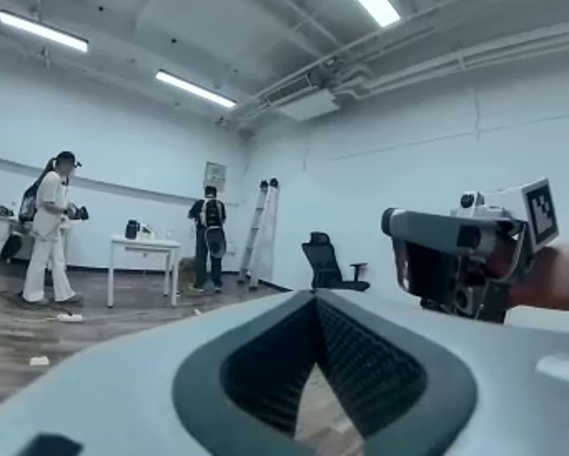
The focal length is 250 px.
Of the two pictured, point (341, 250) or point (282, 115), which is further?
point (282, 115)

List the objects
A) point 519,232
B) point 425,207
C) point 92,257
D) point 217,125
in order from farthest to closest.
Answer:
point 217,125, point 92,257, point 425,207, point 519,232

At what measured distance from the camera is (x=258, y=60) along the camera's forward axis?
308.7cm

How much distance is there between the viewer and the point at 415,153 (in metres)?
2.622

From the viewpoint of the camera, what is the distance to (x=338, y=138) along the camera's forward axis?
348.5 cm

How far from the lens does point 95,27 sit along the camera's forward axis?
2.200 metres

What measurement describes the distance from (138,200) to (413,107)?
456.3cm

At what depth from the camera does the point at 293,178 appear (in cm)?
417.4

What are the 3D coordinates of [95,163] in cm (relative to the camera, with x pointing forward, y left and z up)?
(358.2, 314.3, 90.3)

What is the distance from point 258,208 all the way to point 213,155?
1.494 metres

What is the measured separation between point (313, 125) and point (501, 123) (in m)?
2.762

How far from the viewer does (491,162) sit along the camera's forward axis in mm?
1988

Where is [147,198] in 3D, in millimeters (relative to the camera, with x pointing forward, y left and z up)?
(4236, 2453, 438)

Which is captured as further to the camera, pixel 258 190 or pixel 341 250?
pixel 258 190

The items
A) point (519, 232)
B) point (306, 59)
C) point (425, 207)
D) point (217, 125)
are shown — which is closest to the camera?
point (519, 232)

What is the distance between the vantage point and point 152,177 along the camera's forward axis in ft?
13.786

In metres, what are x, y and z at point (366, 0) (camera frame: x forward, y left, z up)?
(1.342, -0.612, 1.700)

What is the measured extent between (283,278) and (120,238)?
252.2 cm

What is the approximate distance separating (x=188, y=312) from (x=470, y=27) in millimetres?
4690

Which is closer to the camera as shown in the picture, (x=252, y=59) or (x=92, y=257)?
(x=252, y=59)

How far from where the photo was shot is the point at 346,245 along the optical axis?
3343 millimetres

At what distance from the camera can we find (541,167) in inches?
63.85

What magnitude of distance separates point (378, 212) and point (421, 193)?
590mm
